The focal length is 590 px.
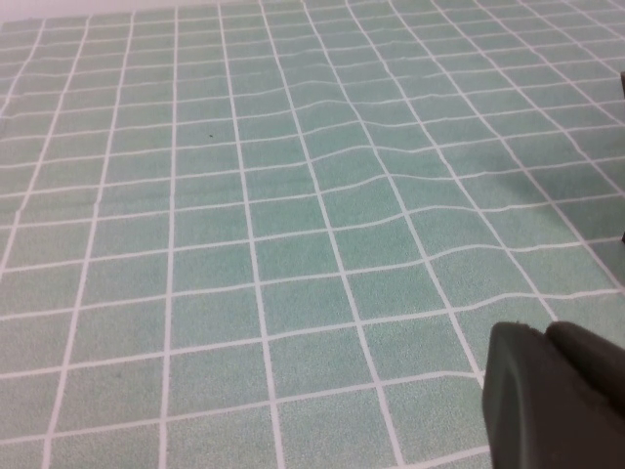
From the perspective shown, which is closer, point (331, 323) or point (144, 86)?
point (331, 323)

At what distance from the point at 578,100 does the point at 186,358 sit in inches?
14.14

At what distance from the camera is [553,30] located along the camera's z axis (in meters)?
0.56

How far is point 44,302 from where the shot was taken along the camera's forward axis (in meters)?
0.30

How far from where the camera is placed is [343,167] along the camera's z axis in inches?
15.31

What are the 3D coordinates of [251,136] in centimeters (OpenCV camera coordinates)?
(-4.2, -7.7, 42.6)

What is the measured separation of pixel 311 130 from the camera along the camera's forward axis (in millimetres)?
430

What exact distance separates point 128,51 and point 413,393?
17.96 inches

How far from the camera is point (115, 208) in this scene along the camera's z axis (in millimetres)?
361

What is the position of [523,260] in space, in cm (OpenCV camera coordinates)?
(11.3, 1.0, 31.3)

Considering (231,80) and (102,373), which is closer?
(102,373)

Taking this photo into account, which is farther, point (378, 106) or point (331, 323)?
point (378, 106)

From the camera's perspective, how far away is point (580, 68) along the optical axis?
0.50 meters

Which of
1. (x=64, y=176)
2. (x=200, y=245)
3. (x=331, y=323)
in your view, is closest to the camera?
(x=331, y=323)

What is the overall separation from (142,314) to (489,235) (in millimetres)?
190

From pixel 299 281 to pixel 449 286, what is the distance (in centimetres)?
7.6

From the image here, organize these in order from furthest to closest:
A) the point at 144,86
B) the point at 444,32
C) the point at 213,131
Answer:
the point at 444,32, the point at 144,86, the point at 213,131

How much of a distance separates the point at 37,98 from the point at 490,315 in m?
0.41

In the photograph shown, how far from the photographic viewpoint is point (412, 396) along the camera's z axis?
248 mm

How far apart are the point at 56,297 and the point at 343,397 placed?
0.16 meters

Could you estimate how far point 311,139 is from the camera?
1.377 ft

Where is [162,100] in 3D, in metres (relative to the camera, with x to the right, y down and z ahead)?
(-0.119, -0.115, 0.480)

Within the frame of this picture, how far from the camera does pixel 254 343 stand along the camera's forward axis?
272 millimetres
